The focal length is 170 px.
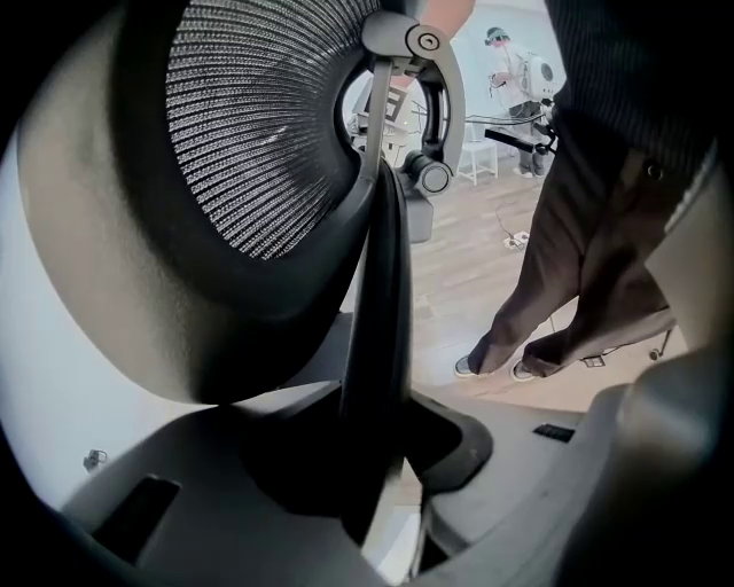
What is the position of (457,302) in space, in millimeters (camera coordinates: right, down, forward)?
(601, 76, 1101)

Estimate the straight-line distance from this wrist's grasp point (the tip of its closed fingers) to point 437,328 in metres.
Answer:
1.07

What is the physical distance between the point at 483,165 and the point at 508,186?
0.57 meters

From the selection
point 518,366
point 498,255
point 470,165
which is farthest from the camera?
point 470,165

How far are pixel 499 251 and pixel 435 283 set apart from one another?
1.962ft

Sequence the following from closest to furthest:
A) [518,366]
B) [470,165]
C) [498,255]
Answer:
1. [518,366]
2. [498,255]
3. [470,165]

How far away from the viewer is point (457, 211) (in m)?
1.57

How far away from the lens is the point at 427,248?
146.3 centimetres

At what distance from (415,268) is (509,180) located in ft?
5.73

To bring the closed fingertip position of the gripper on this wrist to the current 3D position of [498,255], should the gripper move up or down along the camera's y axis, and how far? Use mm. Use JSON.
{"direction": "up", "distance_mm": 333}

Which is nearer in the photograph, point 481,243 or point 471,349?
point 471,349

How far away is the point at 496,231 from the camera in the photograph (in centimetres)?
126.2

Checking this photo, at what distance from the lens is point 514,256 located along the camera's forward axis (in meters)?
1.08

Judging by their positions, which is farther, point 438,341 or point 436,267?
point 436,267

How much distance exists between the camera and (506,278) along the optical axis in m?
1.03

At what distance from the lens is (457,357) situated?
36.36 inches

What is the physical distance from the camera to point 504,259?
1.11 m

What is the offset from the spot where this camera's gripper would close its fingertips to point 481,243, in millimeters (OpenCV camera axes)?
(924, -447, 1152)

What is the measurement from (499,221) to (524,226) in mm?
233

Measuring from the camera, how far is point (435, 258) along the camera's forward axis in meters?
1.37

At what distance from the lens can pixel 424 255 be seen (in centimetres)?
142.9

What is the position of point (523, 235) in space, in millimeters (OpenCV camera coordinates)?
(1301, -467, 1128)

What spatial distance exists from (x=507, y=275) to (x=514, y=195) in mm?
1131

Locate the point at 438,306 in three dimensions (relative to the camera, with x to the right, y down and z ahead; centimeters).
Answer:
(48.2, 10.9, 114.0)

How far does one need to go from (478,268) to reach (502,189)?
1.23 metres

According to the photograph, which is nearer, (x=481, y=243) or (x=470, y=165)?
(x=481, y=243)
